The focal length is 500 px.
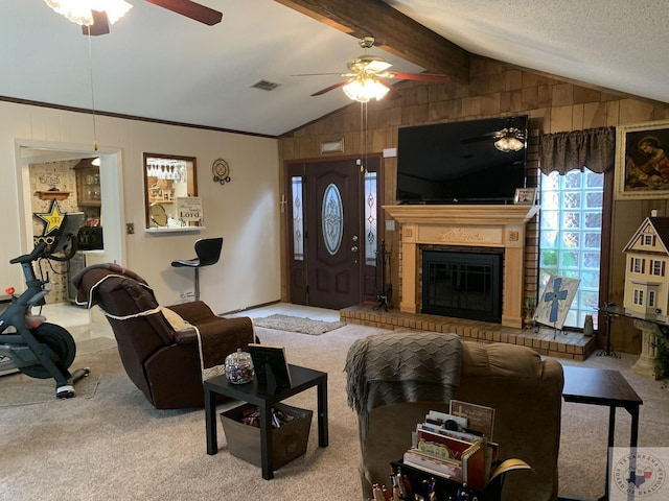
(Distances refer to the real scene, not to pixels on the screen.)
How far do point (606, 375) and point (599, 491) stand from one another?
0.71m

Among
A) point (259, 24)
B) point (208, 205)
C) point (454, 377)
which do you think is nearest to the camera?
point (454, 377)

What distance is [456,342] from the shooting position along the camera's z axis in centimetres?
200

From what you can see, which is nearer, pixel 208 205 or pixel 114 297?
pixel 114 297

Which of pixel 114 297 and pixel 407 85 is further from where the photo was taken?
pixel 407 85

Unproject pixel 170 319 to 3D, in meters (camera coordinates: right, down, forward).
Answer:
(-1.15, 0.49, 3.53)

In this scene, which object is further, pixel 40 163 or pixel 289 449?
pixel 40 163

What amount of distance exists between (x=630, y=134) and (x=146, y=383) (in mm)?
4566

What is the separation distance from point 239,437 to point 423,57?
11.2ft

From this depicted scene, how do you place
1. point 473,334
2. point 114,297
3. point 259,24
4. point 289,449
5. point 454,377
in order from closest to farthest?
point 454,377, point 289,449, point 114,297, point 259,24, point 473,334

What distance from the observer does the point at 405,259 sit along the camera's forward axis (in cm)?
585

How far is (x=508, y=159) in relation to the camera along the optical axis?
507cm

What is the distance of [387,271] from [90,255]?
360 centimetres

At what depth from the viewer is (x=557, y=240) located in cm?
511

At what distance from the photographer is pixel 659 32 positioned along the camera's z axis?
2197 mm

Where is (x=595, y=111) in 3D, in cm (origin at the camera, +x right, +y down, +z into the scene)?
(247, -132, 477)

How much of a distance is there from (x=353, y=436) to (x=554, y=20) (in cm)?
260

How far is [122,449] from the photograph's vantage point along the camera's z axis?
2967mm

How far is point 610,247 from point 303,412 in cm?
352

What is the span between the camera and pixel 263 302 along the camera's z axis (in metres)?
7.12

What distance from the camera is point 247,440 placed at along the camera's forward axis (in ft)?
9.04

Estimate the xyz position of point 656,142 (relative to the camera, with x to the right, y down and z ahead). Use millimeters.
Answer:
(2844, -954, 4434)

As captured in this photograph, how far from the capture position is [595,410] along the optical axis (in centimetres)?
348
